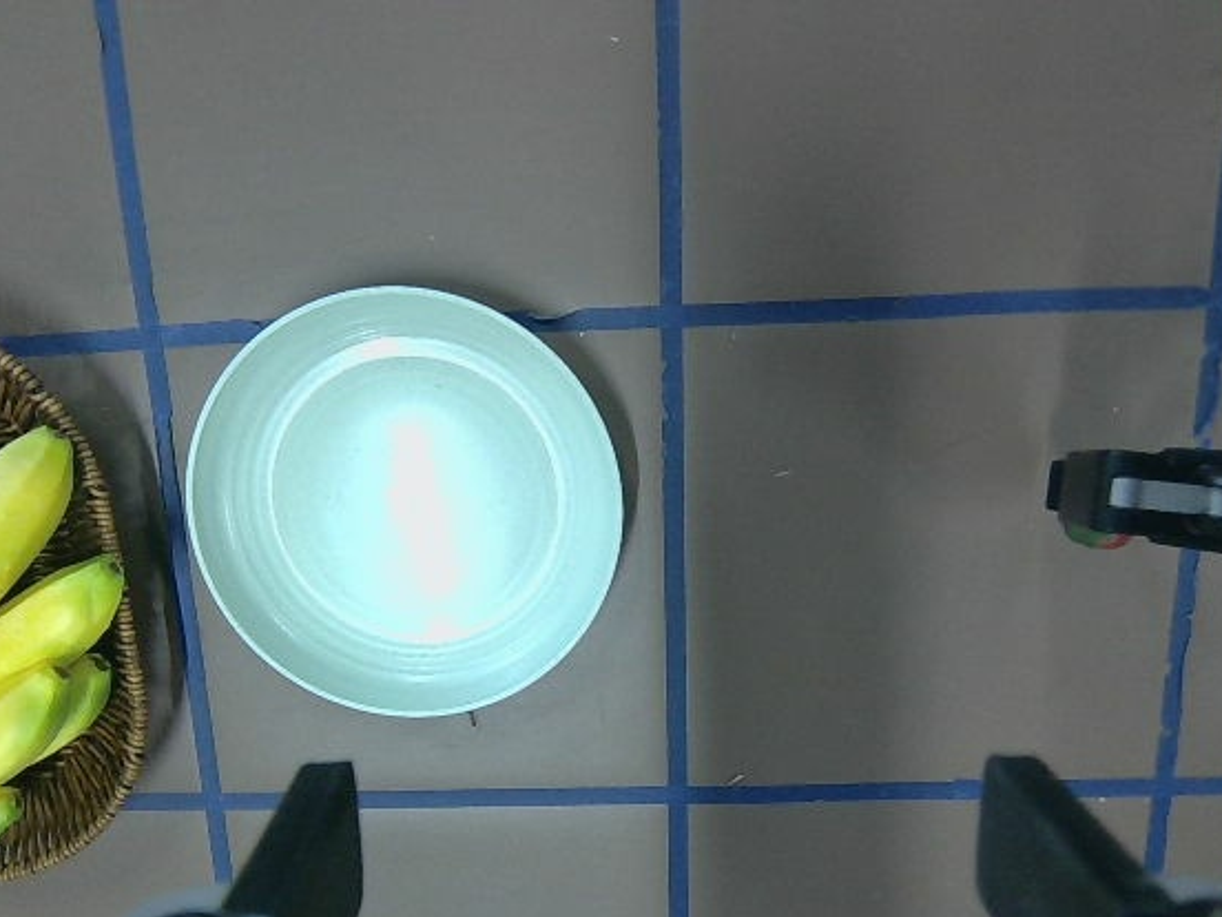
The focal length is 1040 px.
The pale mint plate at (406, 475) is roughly 19.5cm across.
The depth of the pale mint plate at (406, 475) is 47.8cm.
